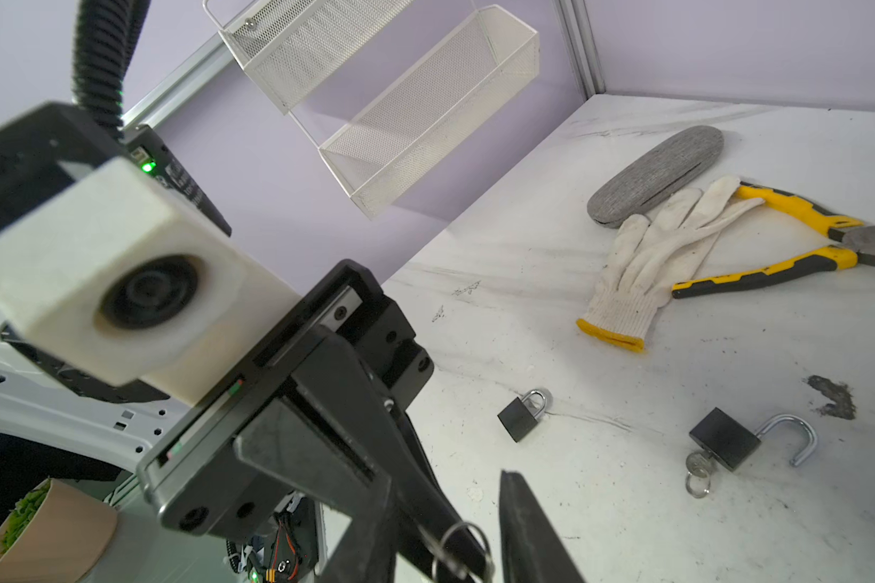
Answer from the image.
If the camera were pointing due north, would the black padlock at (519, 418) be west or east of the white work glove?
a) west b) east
a
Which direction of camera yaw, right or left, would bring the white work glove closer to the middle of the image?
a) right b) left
a
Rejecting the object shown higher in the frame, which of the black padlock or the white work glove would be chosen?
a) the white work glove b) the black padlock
b
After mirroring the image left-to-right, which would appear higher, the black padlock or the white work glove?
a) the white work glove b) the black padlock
a
